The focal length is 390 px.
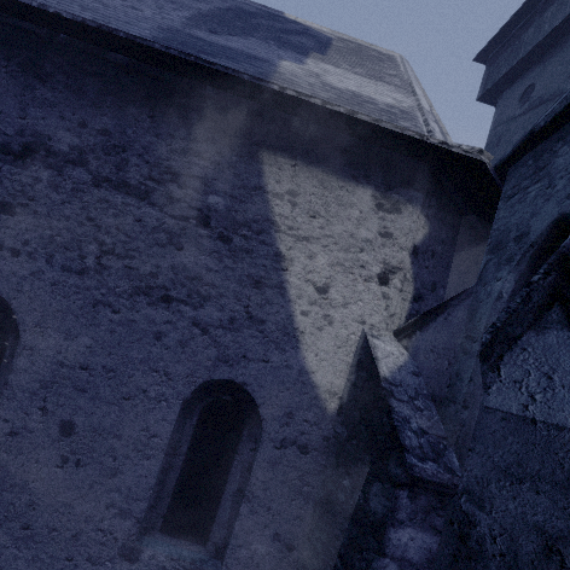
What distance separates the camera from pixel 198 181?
4564 mm

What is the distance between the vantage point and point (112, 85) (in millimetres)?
4585

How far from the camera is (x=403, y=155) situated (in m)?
4.98

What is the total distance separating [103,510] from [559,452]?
14.0 ft

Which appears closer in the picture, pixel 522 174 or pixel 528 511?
pixel 528 511

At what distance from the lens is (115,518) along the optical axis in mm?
3873

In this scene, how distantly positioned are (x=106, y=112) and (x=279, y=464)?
454 cm

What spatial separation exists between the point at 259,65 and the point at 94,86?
214cm

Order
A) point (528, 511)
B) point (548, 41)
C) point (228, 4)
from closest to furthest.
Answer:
point (528, 511)
point (228, 4)
point (548, 41)

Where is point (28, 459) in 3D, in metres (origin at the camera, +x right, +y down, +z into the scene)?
(-2.79, 1.90, 3.83)

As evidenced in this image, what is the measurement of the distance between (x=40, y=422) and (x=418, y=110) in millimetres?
6508

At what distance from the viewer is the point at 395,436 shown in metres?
3.58

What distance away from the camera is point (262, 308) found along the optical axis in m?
4.45

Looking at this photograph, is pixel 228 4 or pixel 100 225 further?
pixel 228 4

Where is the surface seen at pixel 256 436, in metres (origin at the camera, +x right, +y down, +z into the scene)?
(-0.35, 1.79, 4.43)

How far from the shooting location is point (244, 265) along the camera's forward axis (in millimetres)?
4497

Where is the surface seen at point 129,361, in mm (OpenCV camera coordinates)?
(-1755, 866, 4141)

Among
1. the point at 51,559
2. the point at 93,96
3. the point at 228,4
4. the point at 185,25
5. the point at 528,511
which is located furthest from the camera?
the point at 228,4

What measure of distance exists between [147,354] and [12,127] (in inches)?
121

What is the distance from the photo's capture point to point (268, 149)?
187 inches

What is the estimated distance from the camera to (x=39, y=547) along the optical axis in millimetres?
3714

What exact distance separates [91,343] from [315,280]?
2.66 m

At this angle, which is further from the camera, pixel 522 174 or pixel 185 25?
pixel 185 25
